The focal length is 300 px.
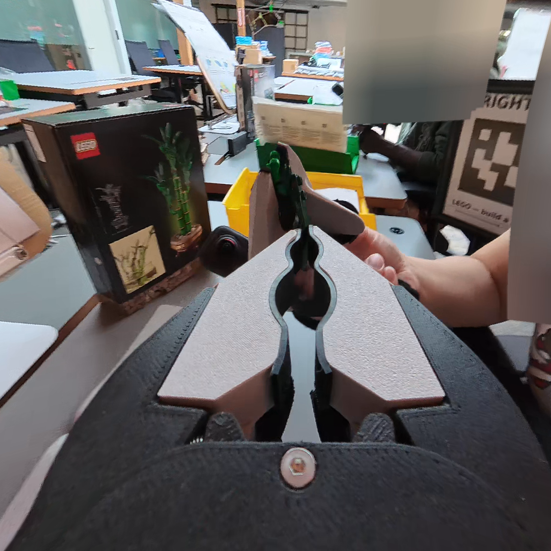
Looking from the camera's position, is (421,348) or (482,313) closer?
(421,348)

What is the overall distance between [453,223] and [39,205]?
0.770m

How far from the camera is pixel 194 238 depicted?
532 mm

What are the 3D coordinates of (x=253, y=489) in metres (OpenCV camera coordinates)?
(-0.003, 0.033, 0.051)

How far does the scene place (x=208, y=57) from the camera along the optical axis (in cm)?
120.7

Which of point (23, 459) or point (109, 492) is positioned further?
point (23, 459)

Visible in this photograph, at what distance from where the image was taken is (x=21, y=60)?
271.1cm

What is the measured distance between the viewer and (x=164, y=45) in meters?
4.735

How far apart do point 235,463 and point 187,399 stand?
20 mm

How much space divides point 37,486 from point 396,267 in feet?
1.232

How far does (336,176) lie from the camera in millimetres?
685

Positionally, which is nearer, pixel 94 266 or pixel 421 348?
pixel 421 348

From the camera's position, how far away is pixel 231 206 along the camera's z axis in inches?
23.58

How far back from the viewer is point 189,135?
45.2 cm

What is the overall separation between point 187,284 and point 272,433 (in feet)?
0.947

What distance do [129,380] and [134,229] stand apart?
1.311ft

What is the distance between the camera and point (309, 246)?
4.90 inches

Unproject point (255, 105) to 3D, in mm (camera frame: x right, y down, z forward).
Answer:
(-48, -456, 784)

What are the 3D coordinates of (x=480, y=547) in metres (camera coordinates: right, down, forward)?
(0.029, 0.038, 0.041)

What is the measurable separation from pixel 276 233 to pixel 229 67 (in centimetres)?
147.6

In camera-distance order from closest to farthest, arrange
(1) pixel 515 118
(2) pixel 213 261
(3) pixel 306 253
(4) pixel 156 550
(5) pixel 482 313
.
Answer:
1. (4) pixel 156 550
2. (3) pixel 306 253
3. (2) pixel 213 261
4. (5) pixel 482 313
5. (1) pixel 515 118

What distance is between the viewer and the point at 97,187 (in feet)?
1.222

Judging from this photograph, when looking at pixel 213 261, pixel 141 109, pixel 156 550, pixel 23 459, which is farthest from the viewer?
pixel 141 109
